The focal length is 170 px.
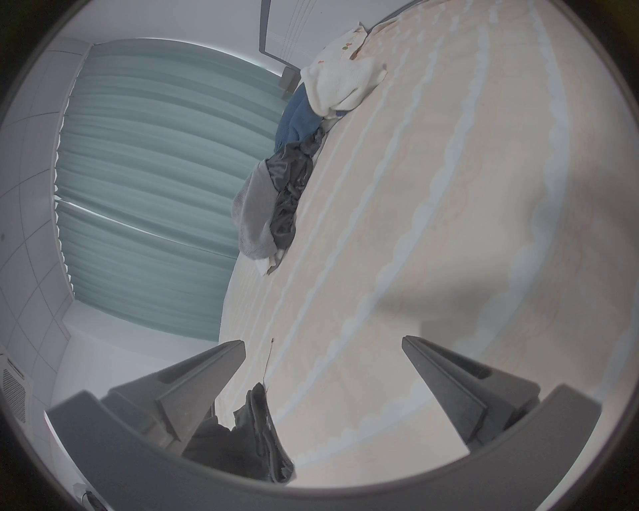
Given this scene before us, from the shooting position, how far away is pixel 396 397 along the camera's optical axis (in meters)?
0.090

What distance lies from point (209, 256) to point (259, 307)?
1.533 meters

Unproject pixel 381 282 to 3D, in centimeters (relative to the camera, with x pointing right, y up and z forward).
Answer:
(5.0, -2.1, 13.3)

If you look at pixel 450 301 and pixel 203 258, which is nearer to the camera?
pixel 450 301

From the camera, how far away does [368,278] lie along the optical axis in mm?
146

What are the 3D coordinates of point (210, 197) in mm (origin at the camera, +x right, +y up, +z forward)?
(-944, 505, 1314)

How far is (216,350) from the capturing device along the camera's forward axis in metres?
0.070

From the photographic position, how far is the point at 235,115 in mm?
1039

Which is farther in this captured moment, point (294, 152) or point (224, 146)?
point (224, 146)

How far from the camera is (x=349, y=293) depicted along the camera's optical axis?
16.2cm

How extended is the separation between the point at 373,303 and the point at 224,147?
1579 millimetres

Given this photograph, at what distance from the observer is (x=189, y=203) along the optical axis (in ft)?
4.151

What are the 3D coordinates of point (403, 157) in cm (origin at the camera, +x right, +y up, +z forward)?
(8.2, 9.4, 14.3)

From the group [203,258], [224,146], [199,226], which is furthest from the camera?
[203,258]

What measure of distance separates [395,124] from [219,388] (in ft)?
0.894

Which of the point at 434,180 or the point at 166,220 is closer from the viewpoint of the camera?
the point at 434,180

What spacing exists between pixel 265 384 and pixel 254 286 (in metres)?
0.300

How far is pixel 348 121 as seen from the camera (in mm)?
274

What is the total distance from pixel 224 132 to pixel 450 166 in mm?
1581

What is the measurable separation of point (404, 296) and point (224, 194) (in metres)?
1.616

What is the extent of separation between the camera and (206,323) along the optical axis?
2.035 meters

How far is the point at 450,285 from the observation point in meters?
0.087

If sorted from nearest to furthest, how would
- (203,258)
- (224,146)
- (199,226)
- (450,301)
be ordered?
(450,301)
(224,146)
(199,226)
(203,258)
